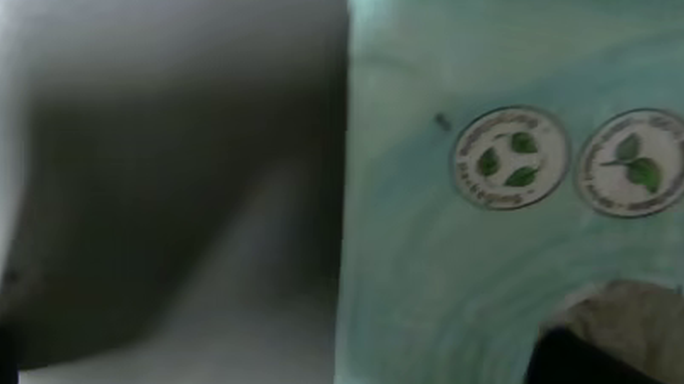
(1) Depth of the spot at pixel <541, 259> from the viewer?
Solution: About 9.7 centimeters.
(2) Say how far the spot at pixel <541, 259> is from the spot at pixel <9, 313>.
Solution: About 9.2 centimeters.
(3) how far the spot at pixel <33, 155> from the spot at pixel <591, 361>
Solution: About 8.8 centimeters.
(4) Can you tell how far the spot at pixel <9, 313> is from the camera?
Solution: About 9.1 centimeters.
(5) How far is the spot at pixel <678, 333> from where the picture was taken?
Solution: About 10.5 centimeters.
(6) i need the depth for the spot at pixel <591, 361>
Solution: About 8.5 centimeters.
(7) Let me know whether the spot at pixel <33, 155> is farther from the camera than 10 centimeters. True or false?
Solution: False.
